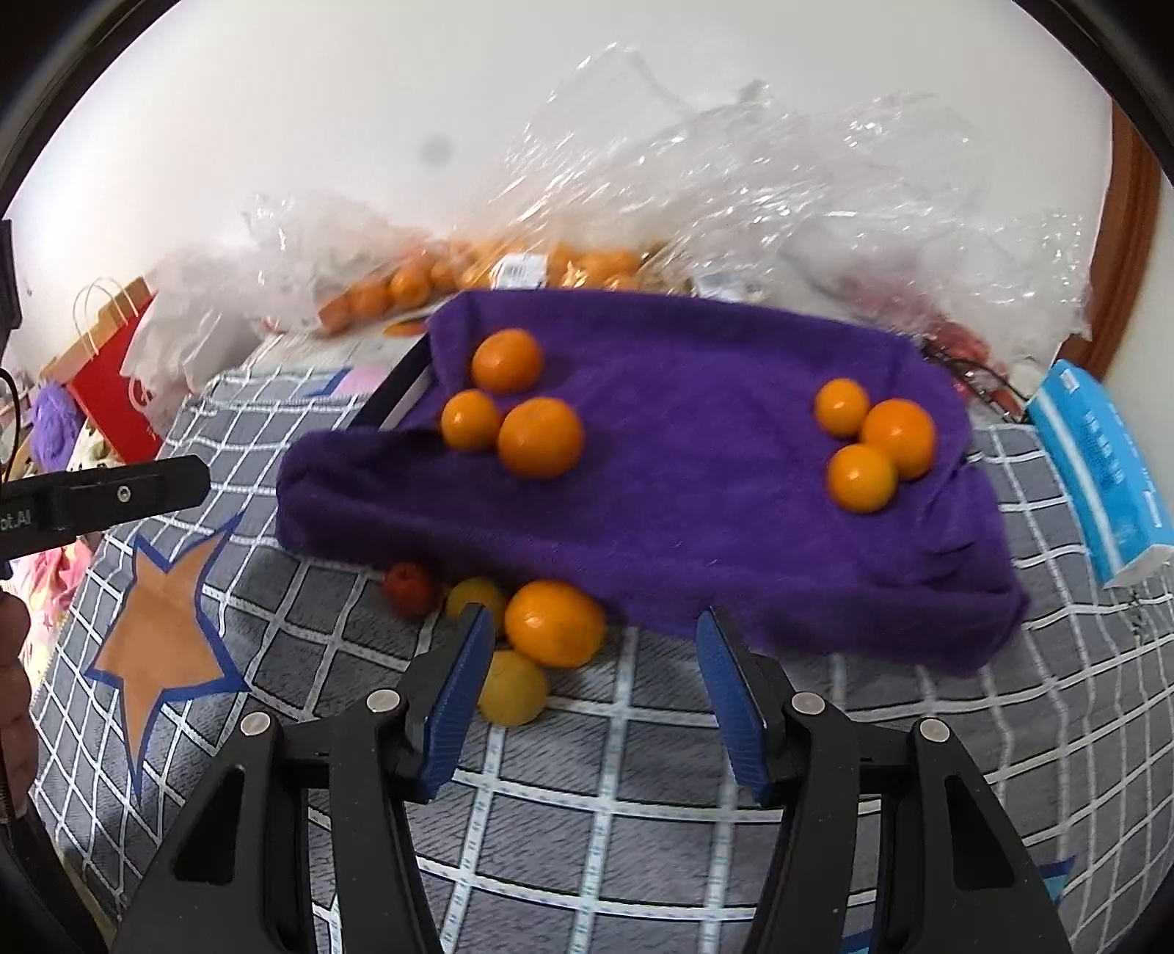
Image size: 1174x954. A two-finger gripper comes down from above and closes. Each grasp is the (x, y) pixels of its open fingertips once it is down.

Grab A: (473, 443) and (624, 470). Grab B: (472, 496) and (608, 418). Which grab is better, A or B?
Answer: B

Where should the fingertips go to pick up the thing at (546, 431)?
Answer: [[481, 467], [604, 440]]

